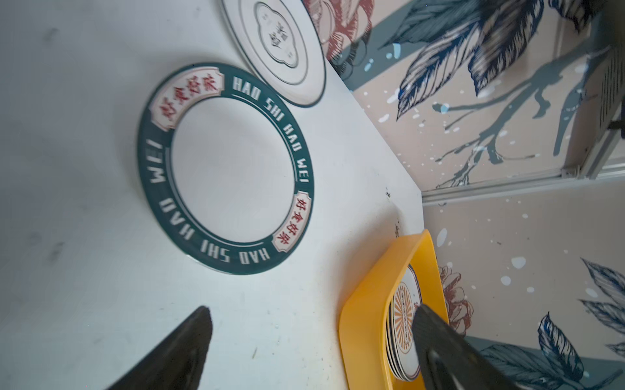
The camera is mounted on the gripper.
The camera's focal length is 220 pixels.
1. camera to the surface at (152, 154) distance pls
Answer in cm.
14.8 centimeters
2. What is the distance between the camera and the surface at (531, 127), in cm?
52.3 centimeters
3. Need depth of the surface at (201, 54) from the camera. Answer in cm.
20.2 centimeters
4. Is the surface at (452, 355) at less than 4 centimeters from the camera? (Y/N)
N
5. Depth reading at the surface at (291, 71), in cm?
30.0 centimeters
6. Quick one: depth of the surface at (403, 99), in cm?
49.2 centimeters
